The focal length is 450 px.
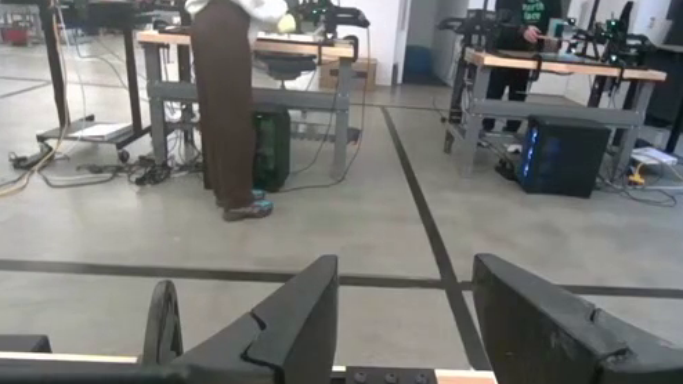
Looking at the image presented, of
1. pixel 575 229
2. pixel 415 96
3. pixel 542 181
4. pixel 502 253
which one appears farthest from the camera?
pixel 415 96

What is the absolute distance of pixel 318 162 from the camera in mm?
3213

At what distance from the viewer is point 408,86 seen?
5902mm

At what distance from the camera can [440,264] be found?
6.806ft

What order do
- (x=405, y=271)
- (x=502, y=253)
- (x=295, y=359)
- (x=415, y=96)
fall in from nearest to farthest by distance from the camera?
(x=295, y=359), (x=405, y=271), (x=502, y=253), (x=415, y=96)

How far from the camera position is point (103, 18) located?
265.4 centimetres

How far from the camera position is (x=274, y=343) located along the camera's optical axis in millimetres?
65

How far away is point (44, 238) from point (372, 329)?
154.3 cm

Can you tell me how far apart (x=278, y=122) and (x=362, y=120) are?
6.082ft

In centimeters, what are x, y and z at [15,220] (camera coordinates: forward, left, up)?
(219.6, 154.8, -13.5)

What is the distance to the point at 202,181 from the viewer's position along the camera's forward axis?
2.811 meters

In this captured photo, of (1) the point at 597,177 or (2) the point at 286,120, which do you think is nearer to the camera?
(2) the point at 286,120

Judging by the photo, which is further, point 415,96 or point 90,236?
point 415,96

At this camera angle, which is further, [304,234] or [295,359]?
[304,234]

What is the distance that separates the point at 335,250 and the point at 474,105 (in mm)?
1519

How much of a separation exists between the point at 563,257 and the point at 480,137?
1410mm

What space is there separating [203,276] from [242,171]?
55.0 cm

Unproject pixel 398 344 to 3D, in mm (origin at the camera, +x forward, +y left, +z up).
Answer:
(1563, -203, -536)

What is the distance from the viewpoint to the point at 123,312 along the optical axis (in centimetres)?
164.5

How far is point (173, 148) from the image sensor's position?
3041mm

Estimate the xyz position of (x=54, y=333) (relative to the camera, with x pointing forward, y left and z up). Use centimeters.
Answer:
(152.0, 94.8, -46.9)

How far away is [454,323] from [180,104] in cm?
215.4

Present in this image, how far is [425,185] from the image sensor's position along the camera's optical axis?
116.62 inches
